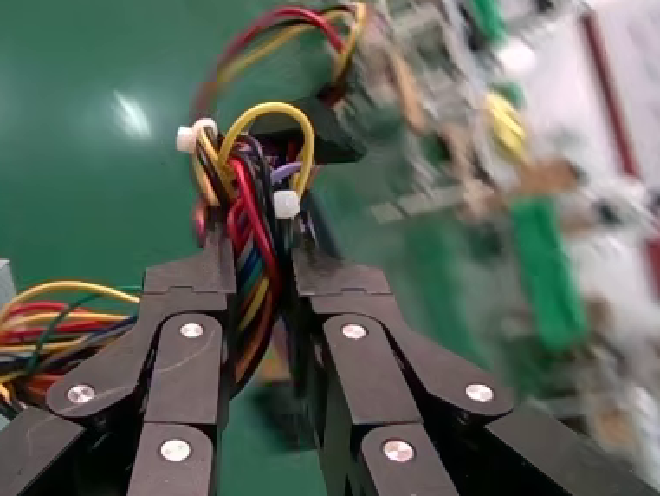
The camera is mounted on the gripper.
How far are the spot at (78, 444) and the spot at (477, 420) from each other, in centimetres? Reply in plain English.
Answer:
Measured point to point, the spot at (78, 444) and the spot at (477, 420) are 5.0 centimetres apart.
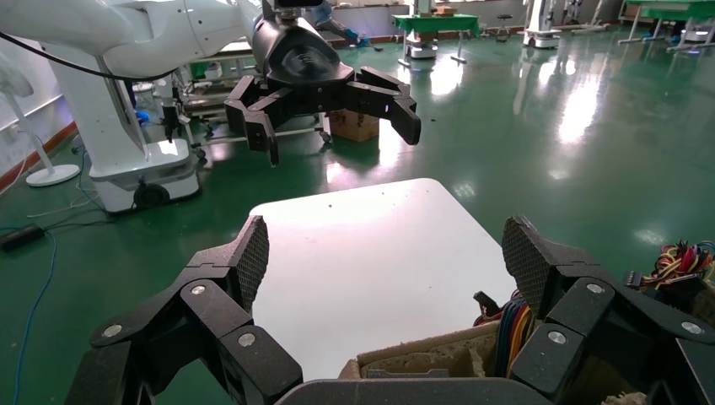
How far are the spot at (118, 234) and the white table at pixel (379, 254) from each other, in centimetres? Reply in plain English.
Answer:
Measured point to point, the spot at (118, 234) and the white table at pixel (379, 254) are 177.6 centimetres apart.
